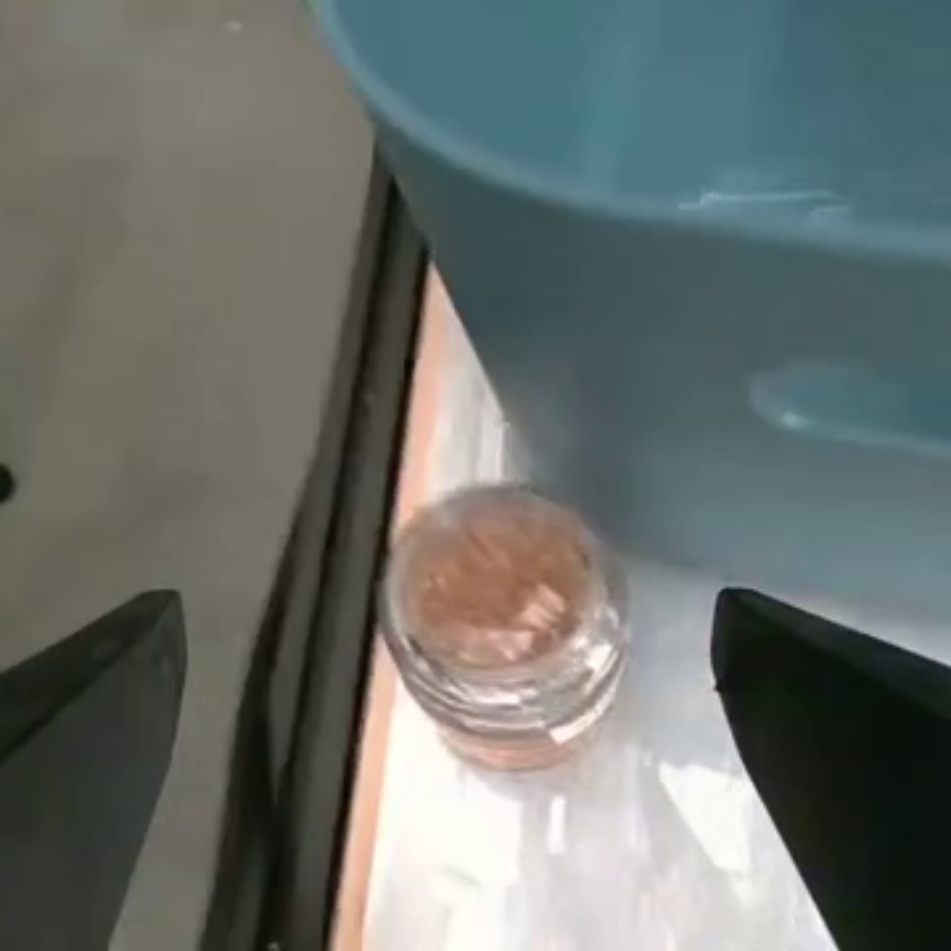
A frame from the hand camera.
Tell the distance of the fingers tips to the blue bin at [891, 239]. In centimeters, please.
Looks like 6.3 cm.
